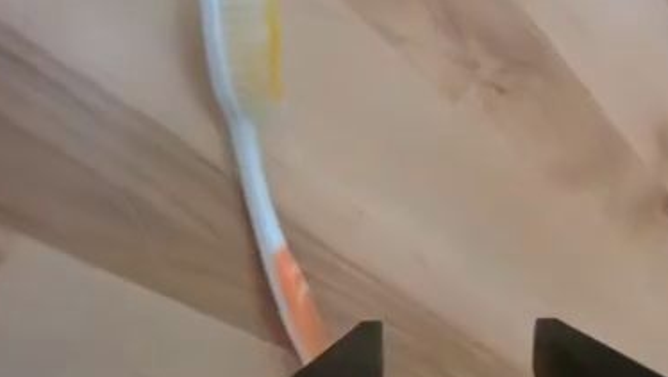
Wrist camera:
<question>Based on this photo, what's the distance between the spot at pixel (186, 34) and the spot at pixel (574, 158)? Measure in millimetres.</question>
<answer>147 mm</answer>
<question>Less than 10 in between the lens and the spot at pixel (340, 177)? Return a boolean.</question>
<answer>True</answer>
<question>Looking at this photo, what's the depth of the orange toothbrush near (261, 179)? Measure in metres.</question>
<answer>It's 0.152 m away.</answer>
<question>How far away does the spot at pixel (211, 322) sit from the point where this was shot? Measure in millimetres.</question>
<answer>Depth: 150 mm.</answer>
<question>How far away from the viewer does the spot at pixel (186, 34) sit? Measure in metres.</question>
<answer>0.143 m.</answer>
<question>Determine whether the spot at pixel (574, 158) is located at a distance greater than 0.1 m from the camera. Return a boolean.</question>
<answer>True</answer>
